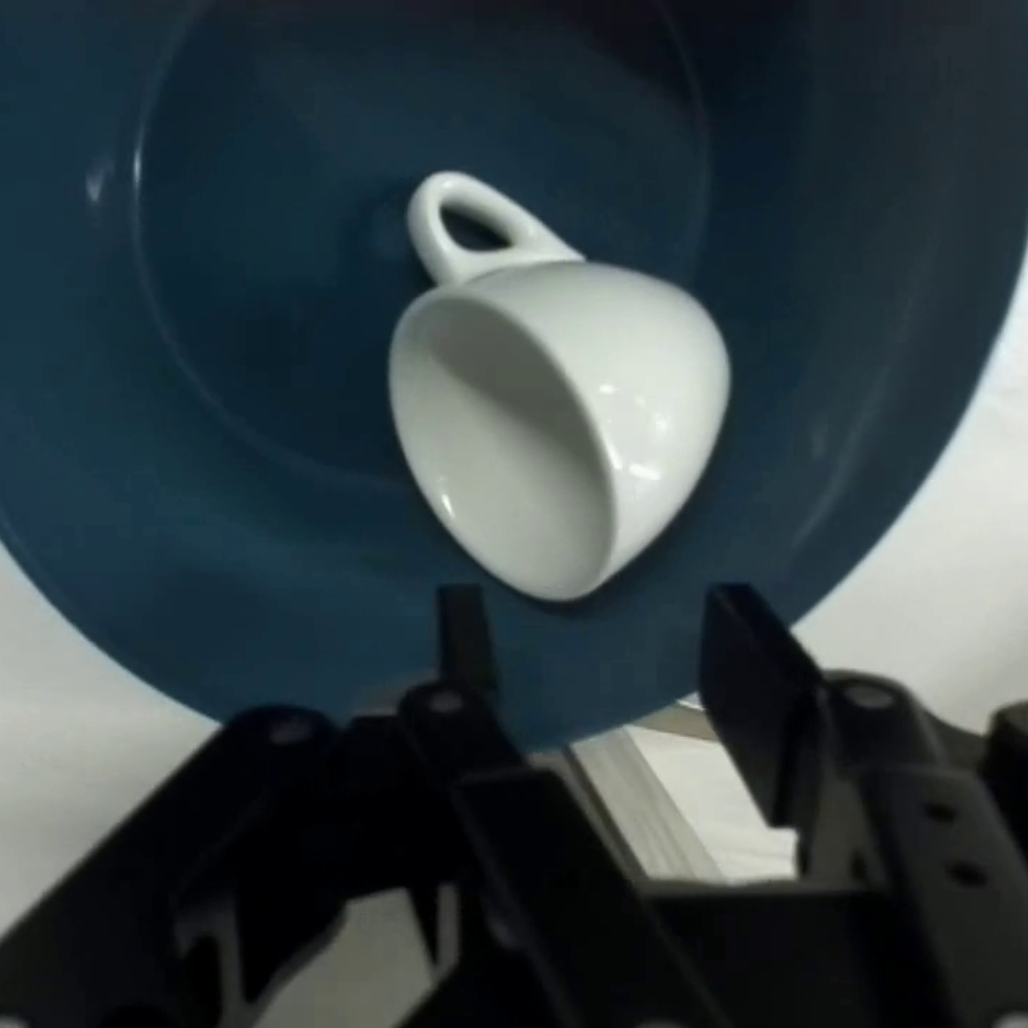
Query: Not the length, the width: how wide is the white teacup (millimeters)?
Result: 62 mm
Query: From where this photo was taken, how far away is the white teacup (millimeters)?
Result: 178 mm
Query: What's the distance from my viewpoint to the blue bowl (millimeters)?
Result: 195 mm
